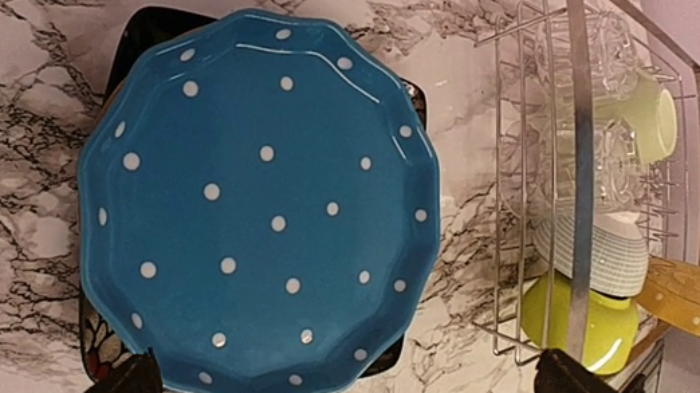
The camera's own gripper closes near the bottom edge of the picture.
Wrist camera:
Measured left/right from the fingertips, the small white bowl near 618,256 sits 0.210 m to the right.
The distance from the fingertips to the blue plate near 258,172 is 0.137 m.
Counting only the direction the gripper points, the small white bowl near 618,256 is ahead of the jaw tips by 0.174 m.
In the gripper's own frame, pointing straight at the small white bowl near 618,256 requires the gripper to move down.
